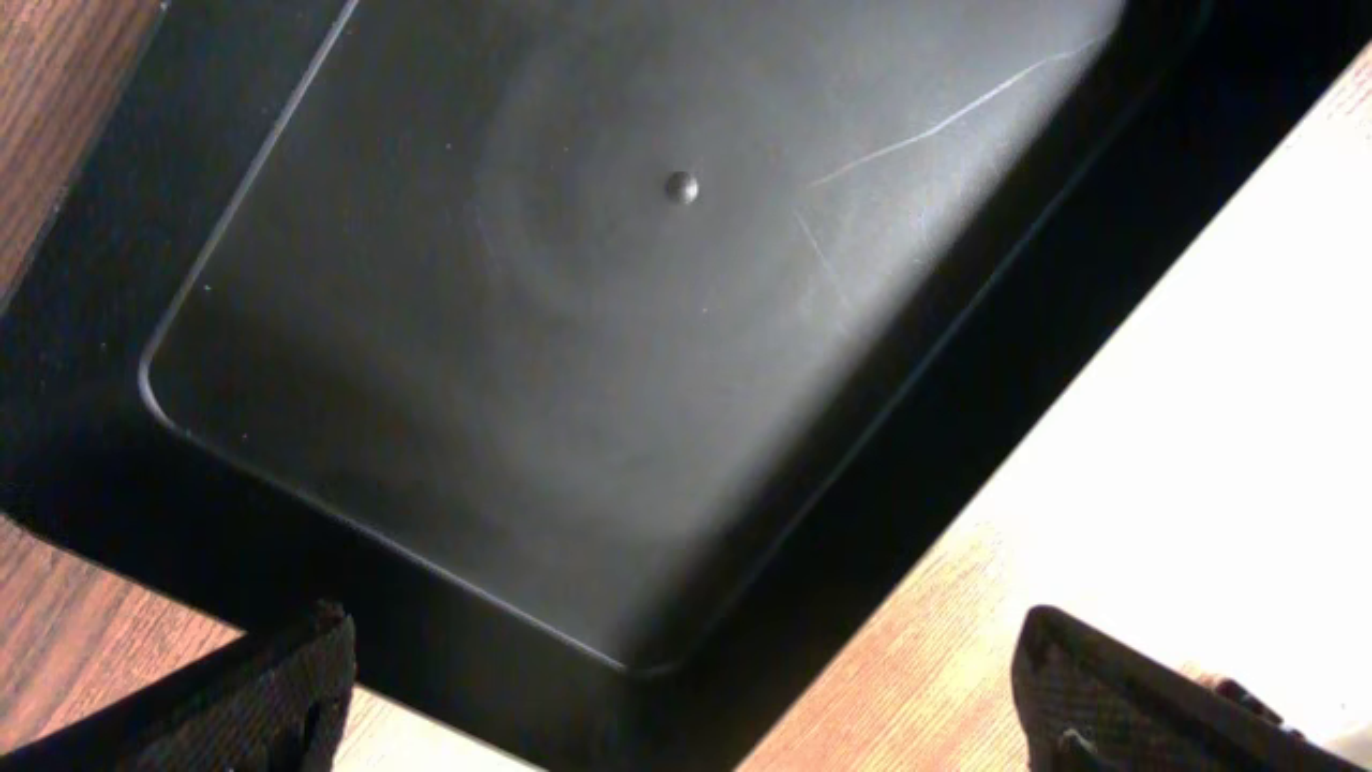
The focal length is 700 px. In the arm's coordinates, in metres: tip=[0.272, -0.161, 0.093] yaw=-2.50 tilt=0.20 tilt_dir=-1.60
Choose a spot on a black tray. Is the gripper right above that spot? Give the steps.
Black tray: pixel (554, 314)
Where the gripper would land: (635, 414)
Gap right in the image ≈ -0.020 m
Gap up in the image ≈ 0.028 m
Image right, in the arm's axes = (cos(yaw), sin(yaw)) = (cos(-2.50), sin(-2.50)) = (-0.801, -0.598)
Image up, in the arm's axes = (-sin(yaw), cos(yaw)) = (0.598, -0.801)
Move = gap right × image right + gap up × image up = -0.020 × (-0.801, -0.598) + 0.028 × (0.598, -0.801) = (0.033, -0.010) m
Target = tip + move = (0.272, -0.161) + (0.033, -0.010) = (0.305, -0.171) m
Length of the move = √(0.033² + (-0.010)²) = 0.034 m
Lined up (within 0.02 m)? 0.034 ≥ 0.02, so no
